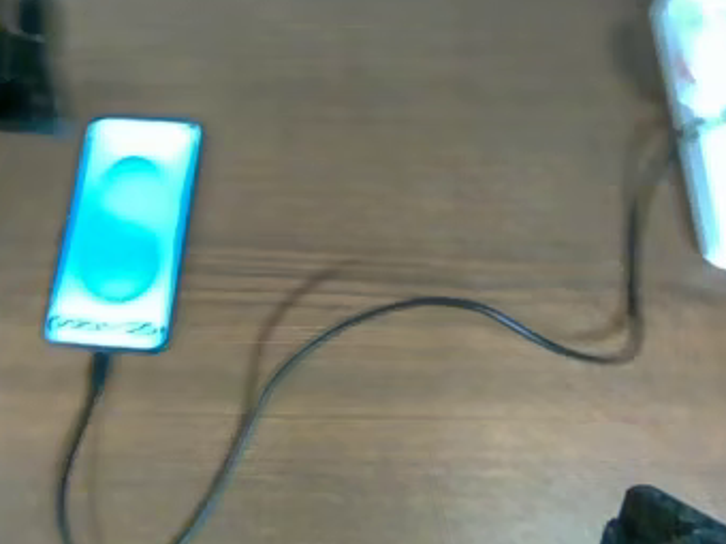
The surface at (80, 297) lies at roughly 41.5 cm from the camera.
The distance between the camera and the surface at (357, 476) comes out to 40.2 cm.
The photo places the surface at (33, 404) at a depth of 39.6 cm.
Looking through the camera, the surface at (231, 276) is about 43.5 cm away.
